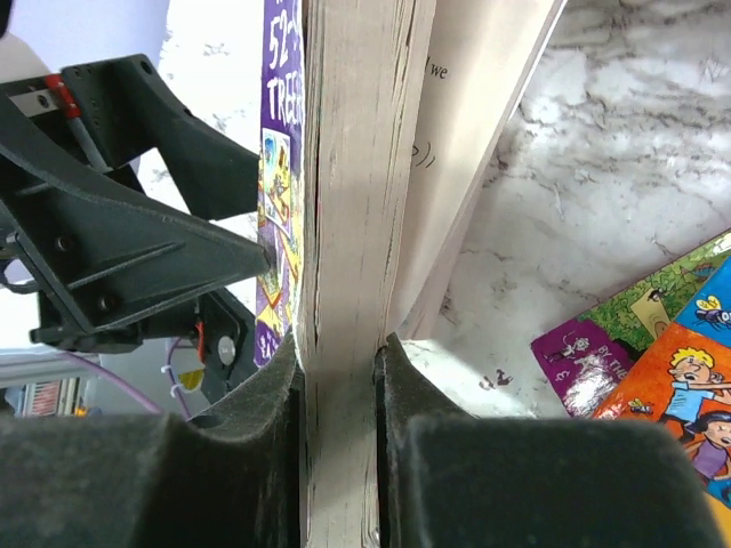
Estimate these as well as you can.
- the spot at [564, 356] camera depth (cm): 21.8
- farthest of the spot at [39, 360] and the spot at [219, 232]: spot at [39, 360]
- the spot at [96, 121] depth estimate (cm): 22.3
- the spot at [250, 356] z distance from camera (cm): 43.8
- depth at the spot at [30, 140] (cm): 16.2
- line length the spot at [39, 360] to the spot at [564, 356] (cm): 71.2
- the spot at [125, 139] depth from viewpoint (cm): 24.1
